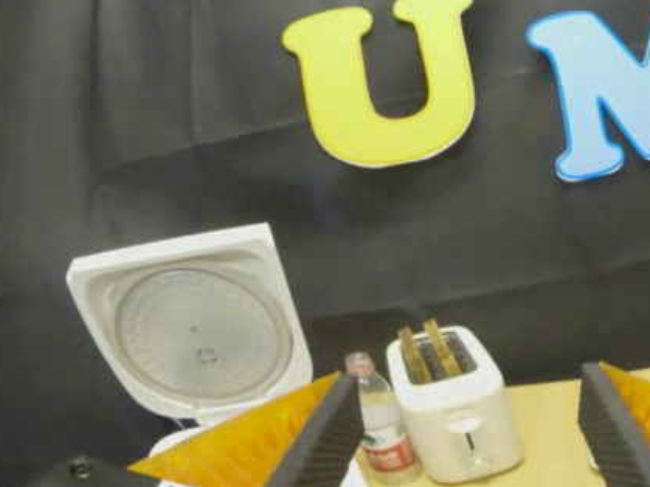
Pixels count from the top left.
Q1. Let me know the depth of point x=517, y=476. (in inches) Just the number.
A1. 22.8

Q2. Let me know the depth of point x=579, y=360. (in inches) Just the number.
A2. 32.6

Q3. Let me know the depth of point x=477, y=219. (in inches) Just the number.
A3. 32.8

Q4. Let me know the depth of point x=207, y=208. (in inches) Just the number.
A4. 40.4

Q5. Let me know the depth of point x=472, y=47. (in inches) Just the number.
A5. 30.2

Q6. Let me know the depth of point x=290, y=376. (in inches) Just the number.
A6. 24.8

